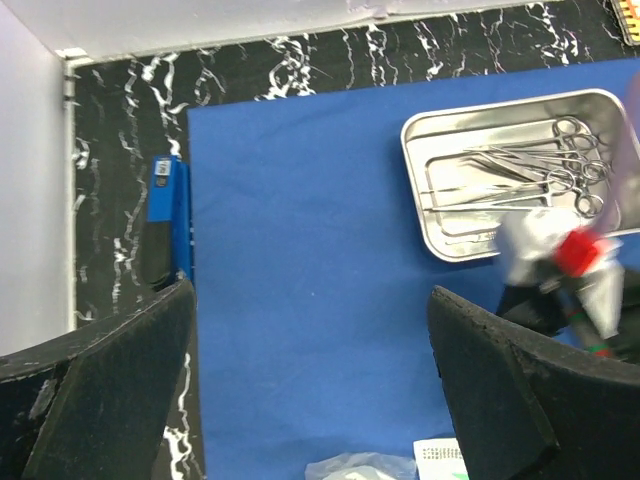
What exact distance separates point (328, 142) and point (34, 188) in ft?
1.062

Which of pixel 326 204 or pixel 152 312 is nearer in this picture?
pixel 152 312

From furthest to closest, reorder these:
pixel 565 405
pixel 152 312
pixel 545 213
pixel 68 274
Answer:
pixel 68 274, pixel 545 213, pixel 152 312, pixel 565 405

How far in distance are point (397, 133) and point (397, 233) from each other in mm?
118

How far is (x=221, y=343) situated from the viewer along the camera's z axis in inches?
15.44

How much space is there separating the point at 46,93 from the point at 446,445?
582 millimetres

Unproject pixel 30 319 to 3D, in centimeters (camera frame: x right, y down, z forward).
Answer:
(-27.9, 7.6, 38.4)

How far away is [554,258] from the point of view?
21.7 cm

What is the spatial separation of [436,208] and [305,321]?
0.184 metres

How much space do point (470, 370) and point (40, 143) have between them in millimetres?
504

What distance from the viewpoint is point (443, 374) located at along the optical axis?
127mm

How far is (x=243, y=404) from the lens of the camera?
1.238 ft

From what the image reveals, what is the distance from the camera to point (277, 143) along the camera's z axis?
0.445m

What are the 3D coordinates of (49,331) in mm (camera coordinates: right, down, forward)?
(-271, 92, 400)

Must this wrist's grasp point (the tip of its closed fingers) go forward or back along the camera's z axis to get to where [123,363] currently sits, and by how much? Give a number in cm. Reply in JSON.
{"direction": "back", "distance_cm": 5.4}

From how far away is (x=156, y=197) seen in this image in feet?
1.280

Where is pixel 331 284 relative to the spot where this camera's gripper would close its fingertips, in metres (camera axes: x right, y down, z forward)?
(0.021, 0.024, 0.256)

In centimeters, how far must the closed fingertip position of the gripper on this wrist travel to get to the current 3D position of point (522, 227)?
15.9

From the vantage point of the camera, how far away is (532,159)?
1.432 ft

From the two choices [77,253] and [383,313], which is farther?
[77,253]

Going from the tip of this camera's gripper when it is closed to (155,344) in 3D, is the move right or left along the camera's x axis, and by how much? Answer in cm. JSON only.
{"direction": "left", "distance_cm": 4.4}

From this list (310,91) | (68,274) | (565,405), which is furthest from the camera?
(310,91)

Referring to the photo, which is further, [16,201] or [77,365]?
[16,201]

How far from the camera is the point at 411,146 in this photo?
0.441 meters

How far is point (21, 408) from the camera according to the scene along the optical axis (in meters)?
0.063

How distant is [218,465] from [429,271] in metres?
0.279

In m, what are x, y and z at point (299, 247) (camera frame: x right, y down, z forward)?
(-0.014, 0.005, 0.415)
